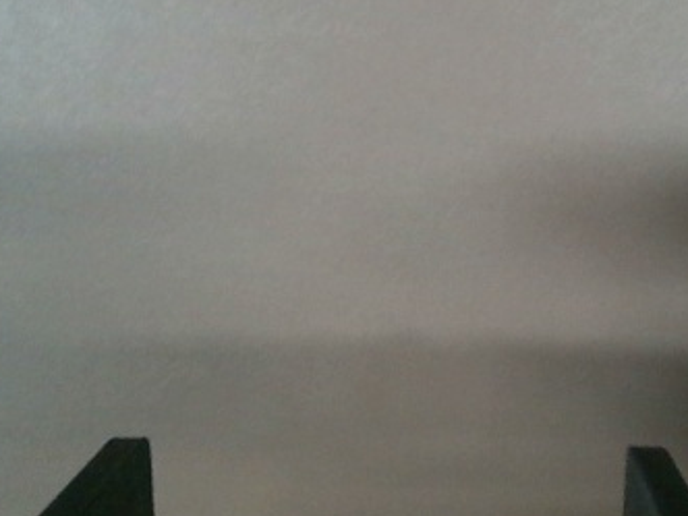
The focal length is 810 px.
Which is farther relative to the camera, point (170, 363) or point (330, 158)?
point (170, 363)

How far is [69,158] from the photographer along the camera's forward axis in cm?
27.6

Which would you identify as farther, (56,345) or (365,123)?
(56,345)

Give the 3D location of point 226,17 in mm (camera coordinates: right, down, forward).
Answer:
(-37, -77, 259)

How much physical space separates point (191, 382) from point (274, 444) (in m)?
0.036

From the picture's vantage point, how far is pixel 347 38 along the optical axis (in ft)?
0.835

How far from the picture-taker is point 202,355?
0.932 ft

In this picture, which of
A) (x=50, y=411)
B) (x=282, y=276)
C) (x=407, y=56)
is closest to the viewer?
(x=407, y=56)

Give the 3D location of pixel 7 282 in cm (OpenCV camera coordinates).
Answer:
(-11.3, 0.8, 28.9)

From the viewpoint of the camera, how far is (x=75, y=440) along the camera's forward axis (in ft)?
0.976

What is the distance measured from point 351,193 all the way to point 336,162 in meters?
0.011

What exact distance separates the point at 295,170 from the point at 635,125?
111mm

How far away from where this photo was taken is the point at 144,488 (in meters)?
0.157

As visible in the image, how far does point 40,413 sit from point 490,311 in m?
0.160

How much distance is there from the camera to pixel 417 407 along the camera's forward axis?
10.91 inches

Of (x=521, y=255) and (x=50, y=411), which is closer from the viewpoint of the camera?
(x=521, y=255)

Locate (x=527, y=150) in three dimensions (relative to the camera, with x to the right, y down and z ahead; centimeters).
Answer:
(5.9, -3.5, 25.4)

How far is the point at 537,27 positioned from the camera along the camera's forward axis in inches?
9.64

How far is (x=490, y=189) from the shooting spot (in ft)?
0.847

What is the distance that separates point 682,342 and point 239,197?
15.5 centimetres

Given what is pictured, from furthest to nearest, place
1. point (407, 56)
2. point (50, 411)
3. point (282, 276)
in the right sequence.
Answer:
1. point (50, 411)
2. point (282, 276)
3. point (407, 56)

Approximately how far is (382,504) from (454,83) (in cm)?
14.6

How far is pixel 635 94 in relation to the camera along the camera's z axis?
24.5 centimetres
